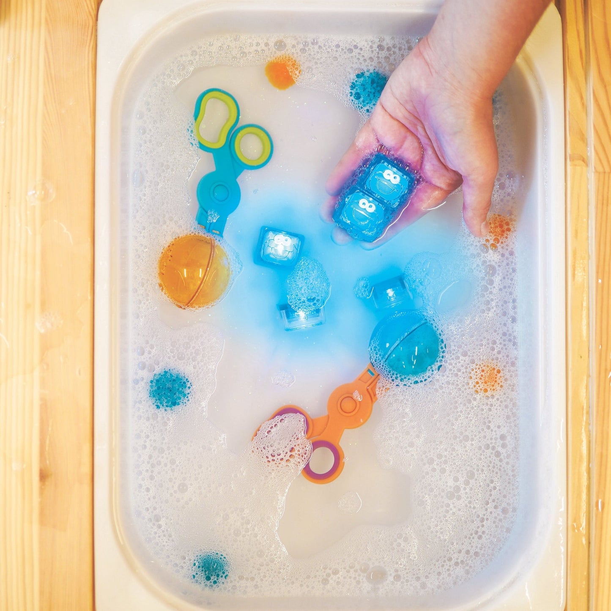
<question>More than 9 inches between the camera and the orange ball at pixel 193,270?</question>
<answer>yes</answer>
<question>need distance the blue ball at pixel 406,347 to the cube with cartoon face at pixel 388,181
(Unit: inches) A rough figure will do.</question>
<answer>roughly 4 inches</answer>
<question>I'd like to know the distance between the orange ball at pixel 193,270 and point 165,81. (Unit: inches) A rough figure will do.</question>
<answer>roughly 5 inches</answer>
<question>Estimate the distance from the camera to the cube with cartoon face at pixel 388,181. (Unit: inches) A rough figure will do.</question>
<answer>roughly 18 inches</answer>
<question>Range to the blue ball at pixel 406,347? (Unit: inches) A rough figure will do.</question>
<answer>roughly 18 inches</answer>
